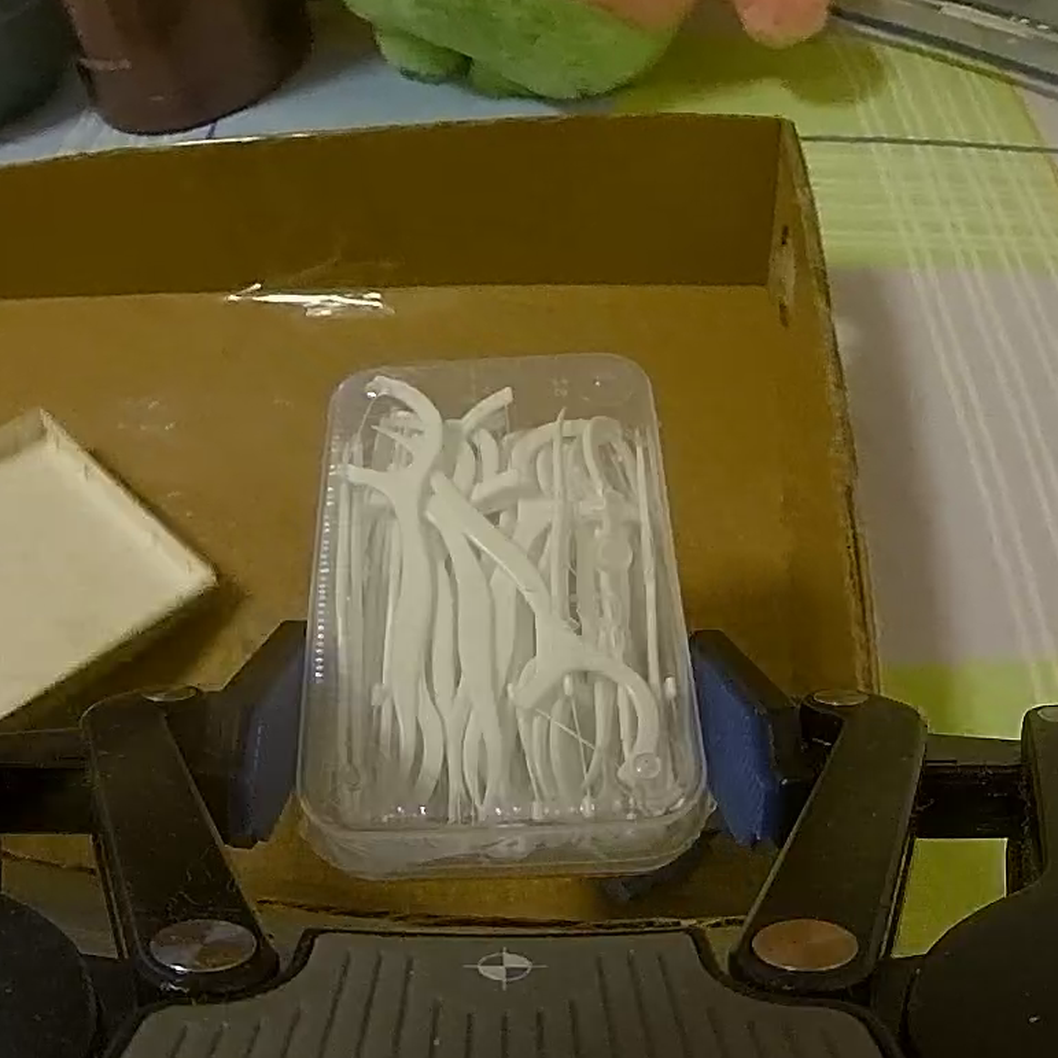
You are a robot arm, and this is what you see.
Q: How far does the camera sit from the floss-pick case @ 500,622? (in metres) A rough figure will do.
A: The floss-pick case @ 500,622 sits about 0.13 m away.
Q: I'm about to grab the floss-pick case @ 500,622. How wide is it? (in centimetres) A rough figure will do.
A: Roughly 5 cm.
